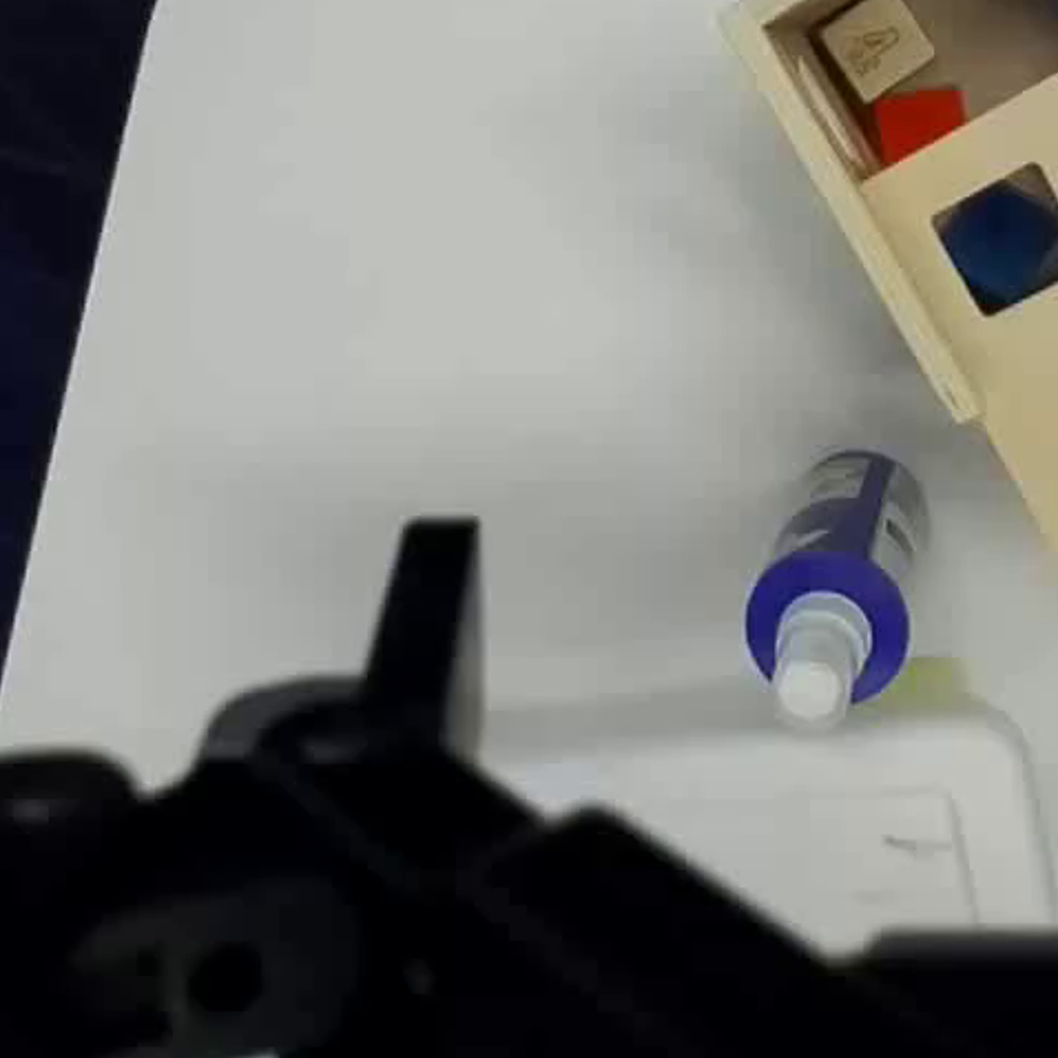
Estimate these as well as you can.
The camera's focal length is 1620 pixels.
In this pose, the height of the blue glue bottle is 17.4 cm.
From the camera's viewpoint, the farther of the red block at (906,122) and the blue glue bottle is the red block.
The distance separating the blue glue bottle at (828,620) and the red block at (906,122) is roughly 19.4 cm.
